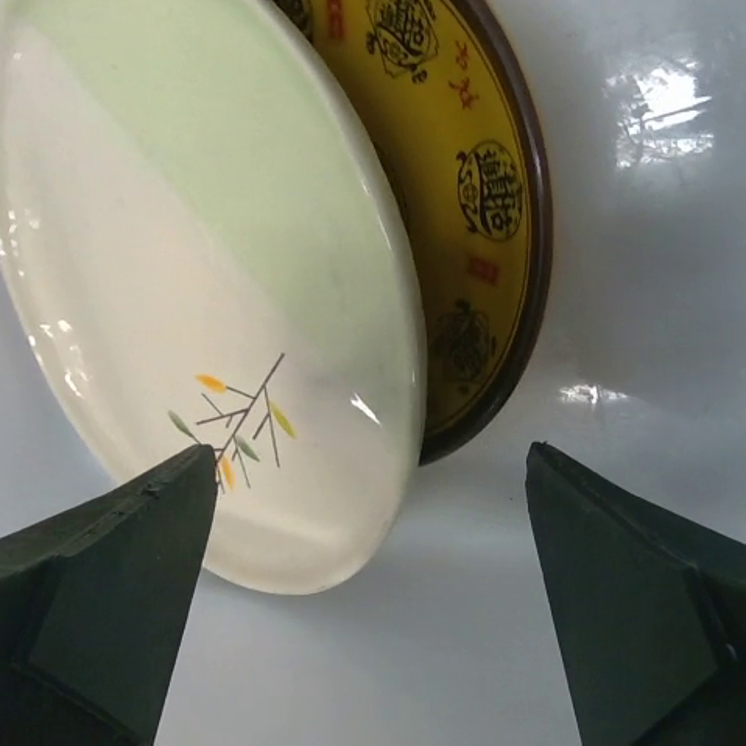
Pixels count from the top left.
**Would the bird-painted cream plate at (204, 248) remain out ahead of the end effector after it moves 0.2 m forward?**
nope

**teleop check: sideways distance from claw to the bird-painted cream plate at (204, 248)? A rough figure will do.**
5 cm left

